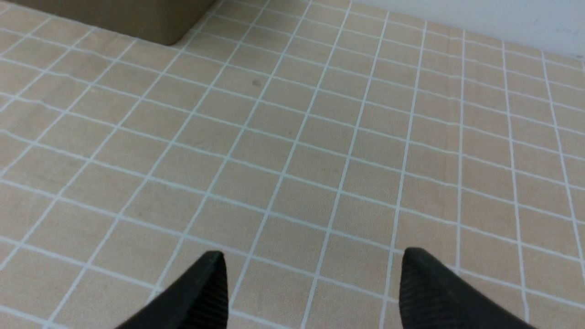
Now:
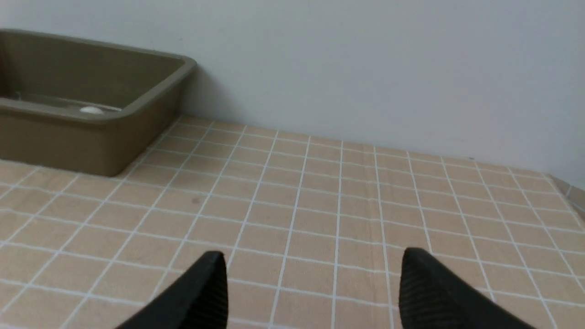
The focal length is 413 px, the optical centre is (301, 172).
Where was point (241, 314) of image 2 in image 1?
[298, 215]
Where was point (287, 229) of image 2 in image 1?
[352, 126]
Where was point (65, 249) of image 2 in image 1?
[123, 125]
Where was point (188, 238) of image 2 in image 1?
[248, 126]
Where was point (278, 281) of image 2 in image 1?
[338, 184]
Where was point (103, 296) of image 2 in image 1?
[163, 180]
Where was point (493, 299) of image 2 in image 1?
[572, 231]
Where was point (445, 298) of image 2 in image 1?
on the gripper
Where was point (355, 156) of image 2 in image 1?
[439, 43]
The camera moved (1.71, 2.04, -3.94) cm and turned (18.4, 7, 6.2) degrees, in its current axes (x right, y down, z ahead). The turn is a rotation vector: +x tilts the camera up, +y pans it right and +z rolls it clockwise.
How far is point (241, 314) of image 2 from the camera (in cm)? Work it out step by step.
Same point in image 1: (298, 215)
Lens distortion: small
Without the rotation = (298, 215) rotated by (-18.4, -7, -6.2) degrees = (257, 363)
Parallax in y = 363 - 314 = 49 px
Pixels from centre = 363 - 172 = 191 px
Depth = (focal length · move down - pixels from centre · move ahead) / parallax = (413 · 2.04 - 191 · (-3.94)) / 49 = (842.52 - (-752.54)) / 49 = 1595.06 / 49 = 32.6 cm
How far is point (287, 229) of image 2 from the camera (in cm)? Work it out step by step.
Same point in image 1: (352, 126)
Lens distortion: small
Without the rotation = (352, 126) rotated by (-18.4, -7, -6.2) degrees = (303, 257)
Parallax in y = 257 - 229 = 28 px
Pixels from centre = 257 - 172 = 85 px
Depth = (focal length · move down - pixels from centre · move ahead) / parallax = (413 · 2.04 - 85 · (-3.94)) / 28 = (842.52 - (-334.9)) / 28 = 1177.42 / 28 = 42.1 cm
